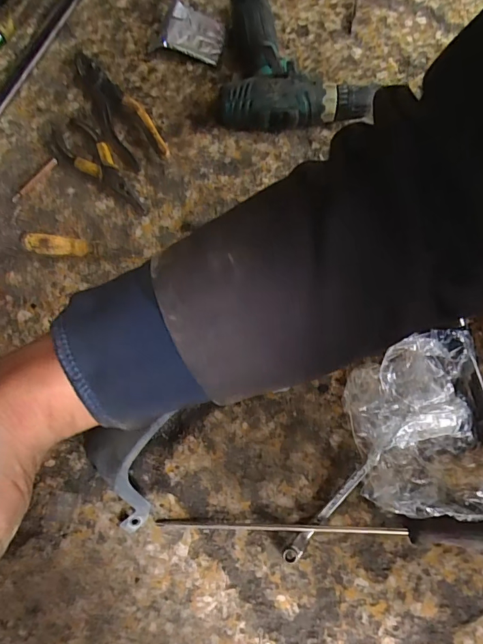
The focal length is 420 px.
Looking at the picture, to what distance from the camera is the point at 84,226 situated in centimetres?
51.1

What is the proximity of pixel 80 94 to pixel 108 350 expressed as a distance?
52.4 centimetres

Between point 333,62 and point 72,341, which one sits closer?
point 72,341

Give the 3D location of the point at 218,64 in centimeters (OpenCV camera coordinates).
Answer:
(-3.1, -35.3, 57.0)

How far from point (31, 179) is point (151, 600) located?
497 mm

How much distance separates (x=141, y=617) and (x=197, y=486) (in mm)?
128

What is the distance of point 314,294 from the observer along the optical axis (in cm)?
18.4

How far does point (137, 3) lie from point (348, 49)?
312 mm

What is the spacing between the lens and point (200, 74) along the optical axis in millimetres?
575

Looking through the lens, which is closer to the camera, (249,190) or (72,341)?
(72,341)

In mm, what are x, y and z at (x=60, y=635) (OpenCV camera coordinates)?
(-172, 298, 396)

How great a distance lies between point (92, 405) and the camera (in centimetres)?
17.8

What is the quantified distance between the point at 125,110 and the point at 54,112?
9.7cm

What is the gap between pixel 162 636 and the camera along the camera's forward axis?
15.53 inches

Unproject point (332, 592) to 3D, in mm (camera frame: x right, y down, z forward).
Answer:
(89, 263, 405)

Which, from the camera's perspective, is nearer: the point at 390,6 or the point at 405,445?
the point at 405,445

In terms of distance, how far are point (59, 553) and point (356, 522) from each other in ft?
0.983

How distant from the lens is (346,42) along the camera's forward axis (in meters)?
0.596

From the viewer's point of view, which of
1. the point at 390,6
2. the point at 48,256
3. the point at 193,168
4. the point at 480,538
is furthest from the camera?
the point at 390,6

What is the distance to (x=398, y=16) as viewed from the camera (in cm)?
61.9

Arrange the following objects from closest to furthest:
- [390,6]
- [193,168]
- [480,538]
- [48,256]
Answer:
[480,538], [48,256], [193,168], [390,6]

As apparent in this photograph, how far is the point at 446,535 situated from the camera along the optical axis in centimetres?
39.5

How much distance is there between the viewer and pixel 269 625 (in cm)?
39.8
